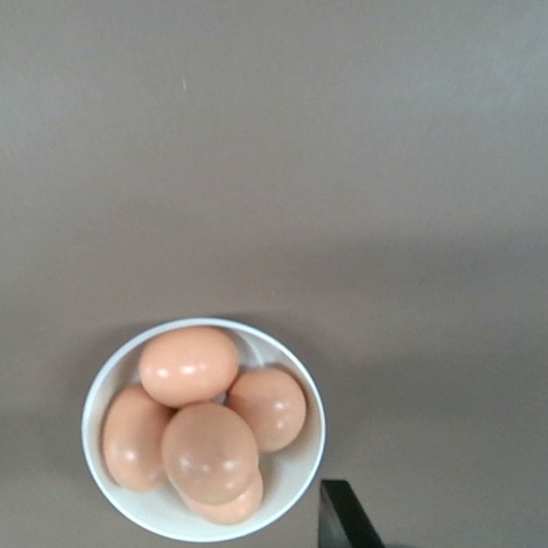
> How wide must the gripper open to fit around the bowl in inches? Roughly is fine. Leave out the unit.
5
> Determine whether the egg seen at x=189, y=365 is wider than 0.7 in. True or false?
true
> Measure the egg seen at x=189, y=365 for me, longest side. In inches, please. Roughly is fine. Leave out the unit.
2
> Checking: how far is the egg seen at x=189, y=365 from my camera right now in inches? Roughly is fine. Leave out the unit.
10
